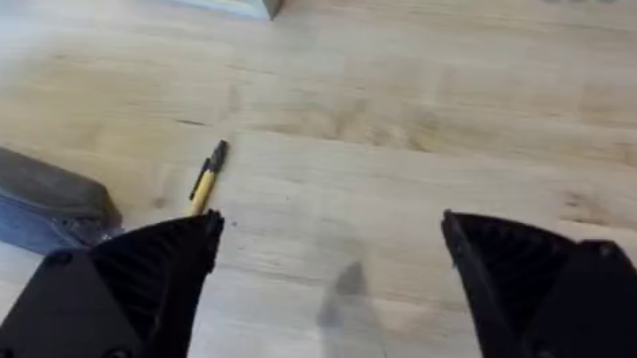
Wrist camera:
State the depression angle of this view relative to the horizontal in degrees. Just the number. 72
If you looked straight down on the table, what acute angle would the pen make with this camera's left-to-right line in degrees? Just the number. 69
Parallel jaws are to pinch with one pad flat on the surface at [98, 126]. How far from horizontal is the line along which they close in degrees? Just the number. 90
